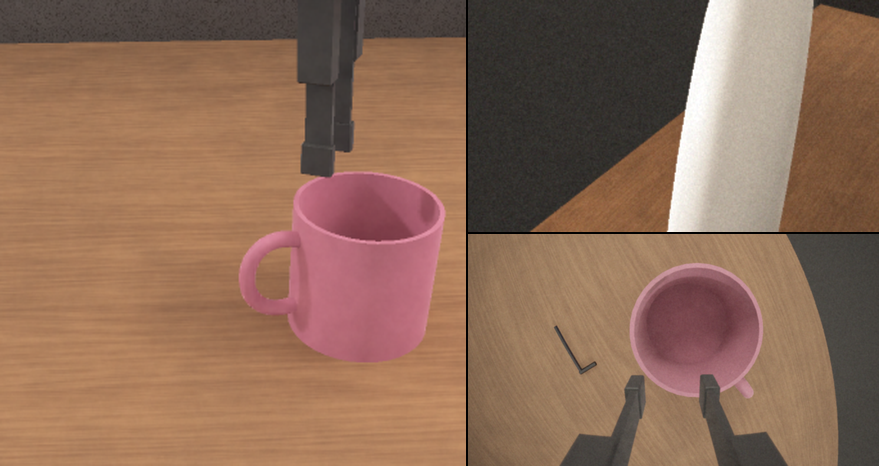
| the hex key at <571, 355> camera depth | 21.4cm |
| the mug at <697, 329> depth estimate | 21.3cm |
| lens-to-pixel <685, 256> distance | 20.1cm |
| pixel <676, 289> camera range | 20.4cm |
